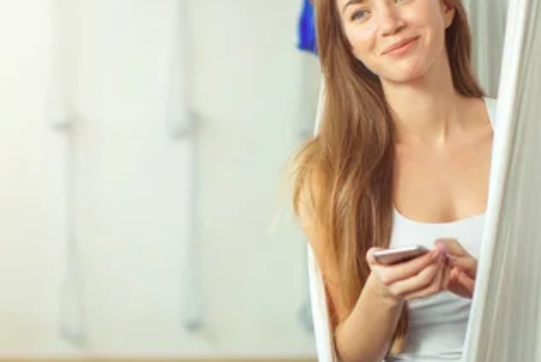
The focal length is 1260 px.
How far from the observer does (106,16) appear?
3333 millimetres

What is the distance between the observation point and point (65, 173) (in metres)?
3.37

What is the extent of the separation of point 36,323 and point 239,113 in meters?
0.79

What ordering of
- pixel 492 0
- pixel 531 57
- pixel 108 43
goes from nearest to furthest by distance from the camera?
pixel 531 57 → pixel 492 0 → pixel 108 43

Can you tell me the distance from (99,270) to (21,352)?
31 centimetres

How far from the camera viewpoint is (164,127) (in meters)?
3.38

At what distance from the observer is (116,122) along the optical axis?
336 cm

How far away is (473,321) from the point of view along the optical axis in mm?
1446

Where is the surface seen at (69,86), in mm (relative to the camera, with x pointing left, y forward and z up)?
(534, 3339, 252)

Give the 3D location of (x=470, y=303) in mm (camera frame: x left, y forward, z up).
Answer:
(-260, 1672, -160)

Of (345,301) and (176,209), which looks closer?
(345,301)

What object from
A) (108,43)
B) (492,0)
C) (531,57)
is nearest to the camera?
(531,57)

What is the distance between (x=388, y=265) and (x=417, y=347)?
0.76 ft

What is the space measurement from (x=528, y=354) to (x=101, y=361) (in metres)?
2.11

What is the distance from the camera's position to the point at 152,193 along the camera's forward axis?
3391mm

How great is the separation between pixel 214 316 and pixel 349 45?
1761 mm

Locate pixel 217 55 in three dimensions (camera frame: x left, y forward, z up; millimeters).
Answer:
(141, 3371, 333)

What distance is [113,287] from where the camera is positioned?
3.41 m

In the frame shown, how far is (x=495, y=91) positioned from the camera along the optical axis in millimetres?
1963

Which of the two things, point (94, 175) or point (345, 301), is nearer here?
point (345, 301)

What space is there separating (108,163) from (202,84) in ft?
1.07

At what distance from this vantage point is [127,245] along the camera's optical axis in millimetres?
3401

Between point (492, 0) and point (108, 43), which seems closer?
point (492, 0)
